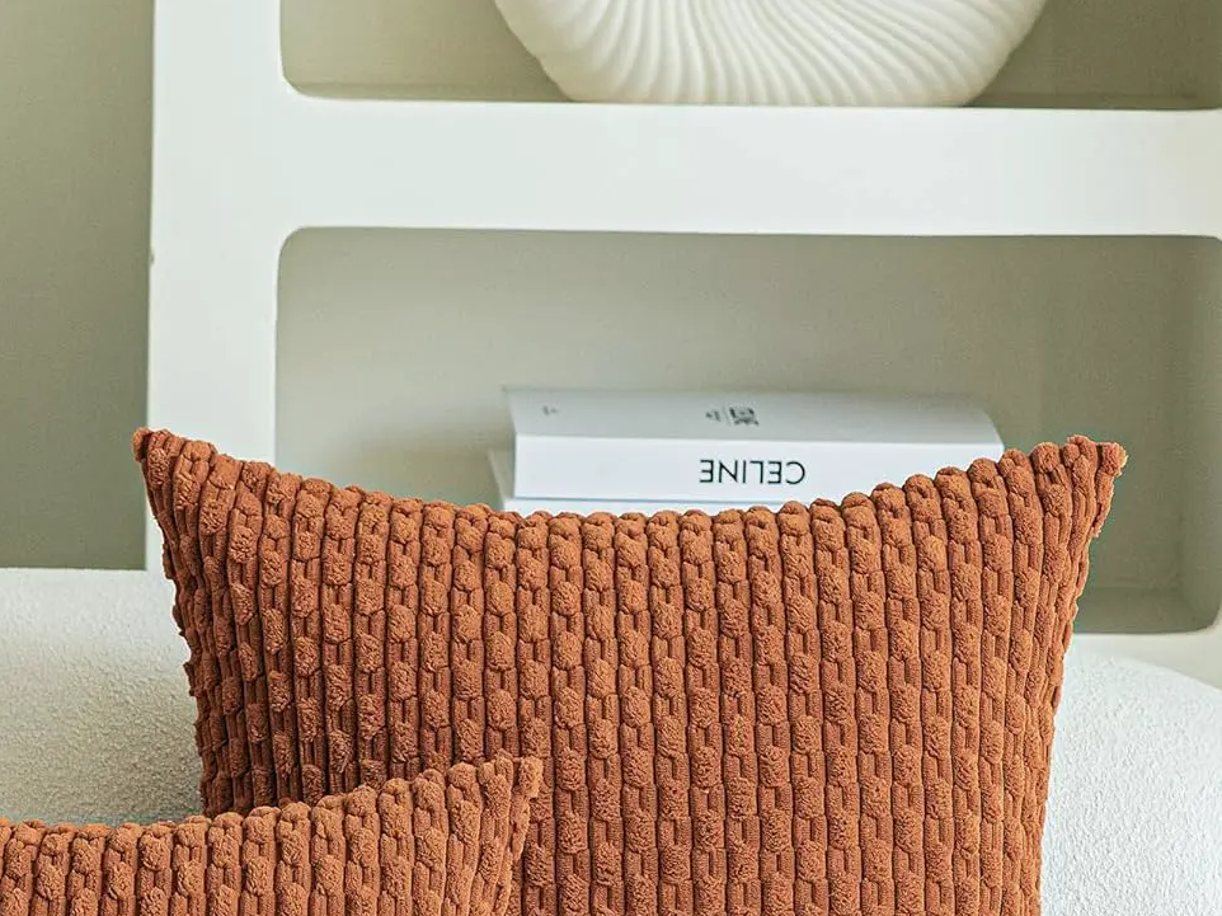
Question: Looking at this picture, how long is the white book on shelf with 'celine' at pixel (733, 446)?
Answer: 0.26 m

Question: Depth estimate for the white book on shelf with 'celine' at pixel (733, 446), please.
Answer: 2.00 m

